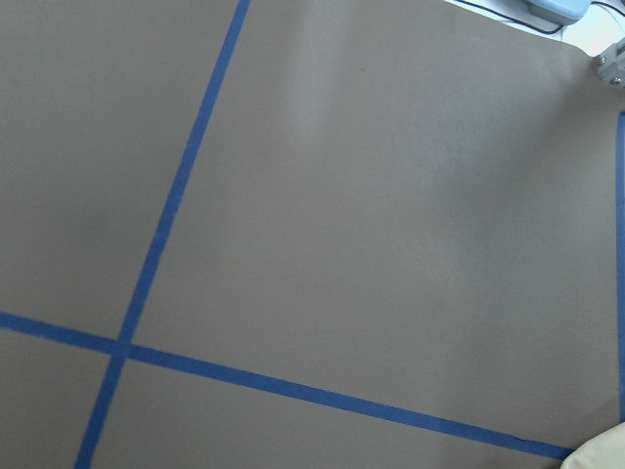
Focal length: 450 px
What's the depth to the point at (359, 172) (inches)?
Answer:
15.1
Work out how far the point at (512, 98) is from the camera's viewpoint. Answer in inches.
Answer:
17.5
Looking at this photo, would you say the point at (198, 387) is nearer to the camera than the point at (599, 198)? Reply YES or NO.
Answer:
YES
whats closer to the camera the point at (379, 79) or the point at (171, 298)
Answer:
point at (171, 298)
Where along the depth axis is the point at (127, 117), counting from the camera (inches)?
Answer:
13.9
